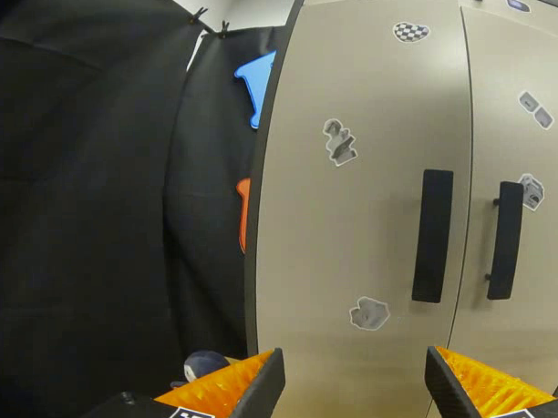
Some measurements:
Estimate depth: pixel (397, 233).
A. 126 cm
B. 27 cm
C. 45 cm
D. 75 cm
B
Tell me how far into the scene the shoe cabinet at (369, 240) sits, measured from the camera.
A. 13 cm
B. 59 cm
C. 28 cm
C
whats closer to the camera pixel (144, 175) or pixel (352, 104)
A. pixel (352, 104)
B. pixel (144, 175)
A
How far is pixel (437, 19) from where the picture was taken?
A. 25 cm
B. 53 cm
A
